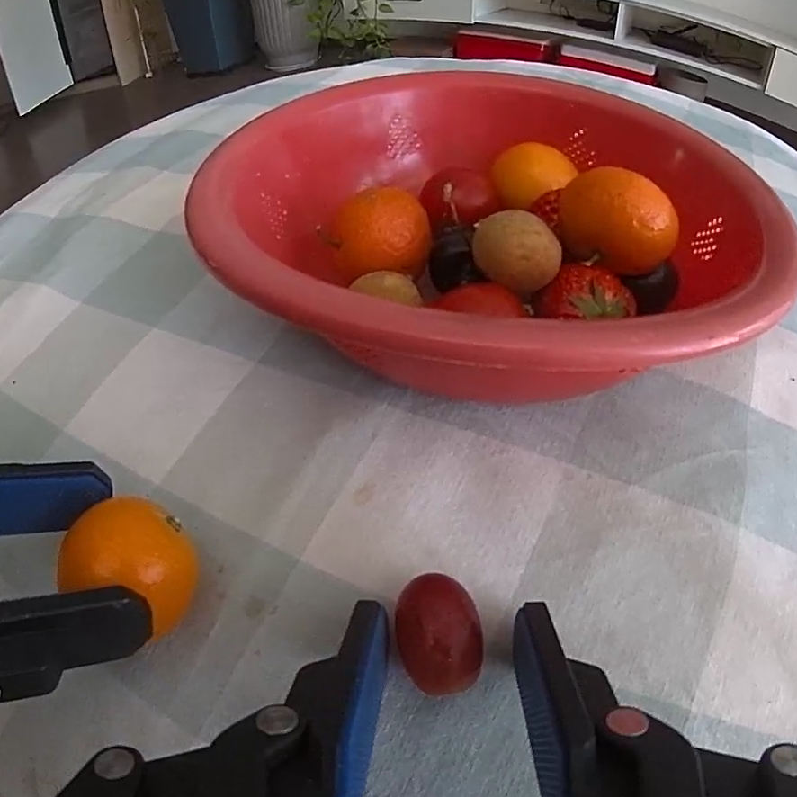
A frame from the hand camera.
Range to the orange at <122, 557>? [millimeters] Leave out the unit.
102

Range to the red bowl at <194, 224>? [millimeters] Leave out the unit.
127

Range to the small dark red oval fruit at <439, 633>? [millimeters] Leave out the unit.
115

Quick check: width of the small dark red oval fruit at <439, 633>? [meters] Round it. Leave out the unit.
0.02

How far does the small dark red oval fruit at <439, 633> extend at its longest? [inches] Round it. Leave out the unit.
1

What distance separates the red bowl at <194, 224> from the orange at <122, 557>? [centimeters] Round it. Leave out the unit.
9

